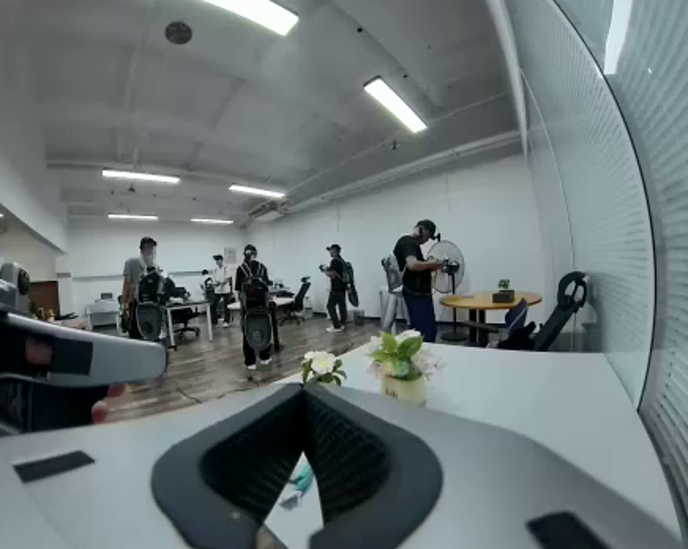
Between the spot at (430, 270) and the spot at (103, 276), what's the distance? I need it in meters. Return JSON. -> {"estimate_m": 6.49}
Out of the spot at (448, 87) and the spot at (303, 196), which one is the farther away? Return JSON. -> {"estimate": "spot at (303, 196)"}
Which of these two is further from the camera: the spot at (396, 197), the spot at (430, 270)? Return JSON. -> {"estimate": "spot at (396, 197)"}
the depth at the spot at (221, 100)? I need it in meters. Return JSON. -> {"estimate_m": 2.52}
